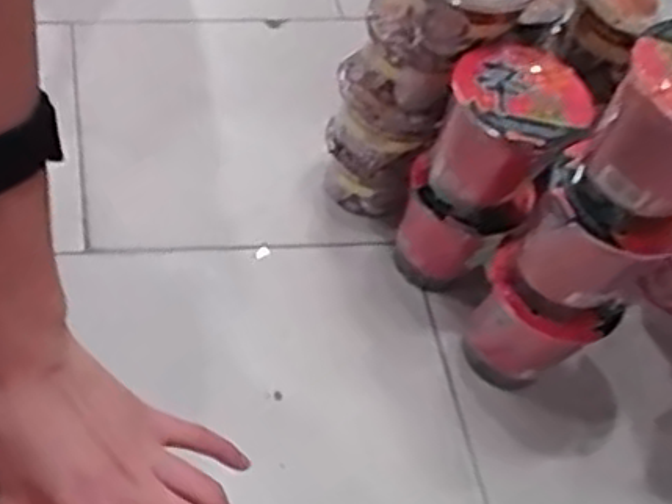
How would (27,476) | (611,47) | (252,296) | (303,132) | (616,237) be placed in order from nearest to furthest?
(27,476)
(616,237)
(611,47)
(252,296)
(303,132)

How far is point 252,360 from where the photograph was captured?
79.5 cm

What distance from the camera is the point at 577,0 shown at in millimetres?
761

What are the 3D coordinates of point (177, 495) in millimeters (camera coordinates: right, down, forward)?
(-69, 106, 398)

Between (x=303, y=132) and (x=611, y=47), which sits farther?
(x=303, y=132)

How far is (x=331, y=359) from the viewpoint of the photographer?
2.664 feet

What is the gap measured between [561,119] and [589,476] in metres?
0.298

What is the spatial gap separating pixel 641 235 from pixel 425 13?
224 millimetres

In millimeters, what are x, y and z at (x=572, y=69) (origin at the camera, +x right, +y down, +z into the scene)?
(167, -135, 757)

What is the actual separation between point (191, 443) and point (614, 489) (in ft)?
1.617

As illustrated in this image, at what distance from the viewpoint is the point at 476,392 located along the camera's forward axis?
0.834 metres

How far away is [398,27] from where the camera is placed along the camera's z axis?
77.7 centimetres

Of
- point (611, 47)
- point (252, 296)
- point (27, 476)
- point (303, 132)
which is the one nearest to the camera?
point (27, 476)

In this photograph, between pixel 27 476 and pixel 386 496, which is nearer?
pixel 27 476

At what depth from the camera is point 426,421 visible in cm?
80.3

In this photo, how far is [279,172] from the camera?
93.5 centimetres

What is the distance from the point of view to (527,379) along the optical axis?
32.47 inches

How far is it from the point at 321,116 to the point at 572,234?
0.356 m

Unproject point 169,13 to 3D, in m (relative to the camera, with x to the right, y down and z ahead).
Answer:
(-0.194, -0.275, 1.065)

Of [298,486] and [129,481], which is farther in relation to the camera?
[298,486]

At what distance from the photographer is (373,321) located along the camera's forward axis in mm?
849

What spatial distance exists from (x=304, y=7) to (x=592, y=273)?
21.07 inches

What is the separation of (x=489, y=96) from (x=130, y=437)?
42.2 centimetres
